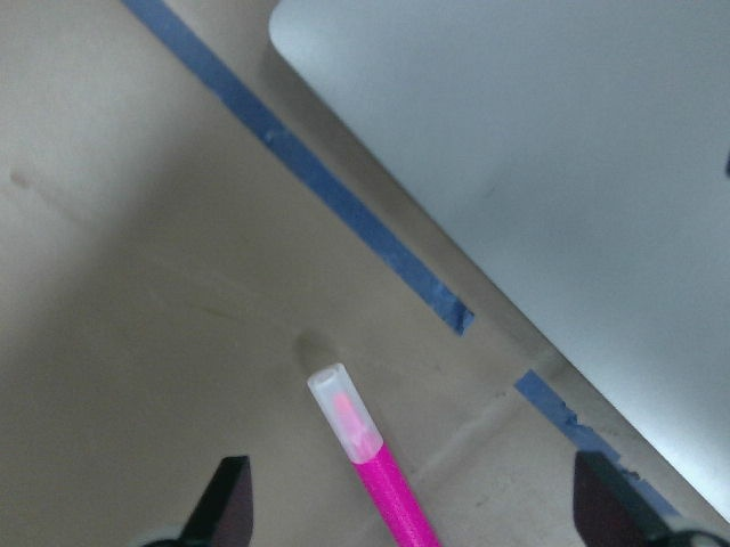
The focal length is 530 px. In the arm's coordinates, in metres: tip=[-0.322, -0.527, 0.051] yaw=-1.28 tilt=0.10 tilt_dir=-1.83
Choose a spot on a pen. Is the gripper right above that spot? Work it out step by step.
Pen: pixel (372, 460)
Spot straight below the gripper: (388, 397)
Error right in the image ~ -0.007 m
Error up in the image ~ -0.021 m
Image right, in the arm's axes = (cos(yaw), sin(yaw)) = (cos(-1.28), sin(-1.28)) = (0.287, -0.958)
Image up, in the arm's axes = (-sin(yaw), cos(yaw)) = (0.958, 0.287)
Move = error right * image right + error up * image up = -0.007 * (0.287, -0.958) + (-0.021) * (0.958, 0.287) = (-0.022, 0.001) m
New position = tip + move = (-0.322, -0.527) + (-0.022, 0.001) = (-0.344, -0.526) m
Length of the move = sqrt((-0.022)**2 + 0.001**2) = 0.022 m
Lined up (within 0.02 m)? 0.022 >= 0.02, so no
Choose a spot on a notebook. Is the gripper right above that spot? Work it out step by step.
Notebook: pixel (572, 172)
Spot straight below the gripper: (388, 397)
Error right in the image ~ 0.067 m
Error up in the image ~ 0.087 m
Image right, in the arm's axes = (cos(yaw), sin(yaw)) = (cos(-1.28), sin(-1.28)) = (0.287, -0.958)
Image up, in the arm's axes = (-sin(yaw), cos(yaw)) = (0.958, 0.287)
Move = error right * image right + error up * image up = 0.067 * (0.287, -0.958) + 0.087 * (0.958, 0.287) = (0.103, -0.039) m
New position = tip + move = (-0.322, -0.527) + (0.103, -0.039) = (-0.219, -0.566) m
Length of the move = sqrt(0.103**2 + (-0.039)**2) = 0.110 m
Lined up (within 0.02 m)? 0.110 >= 0.02, so no
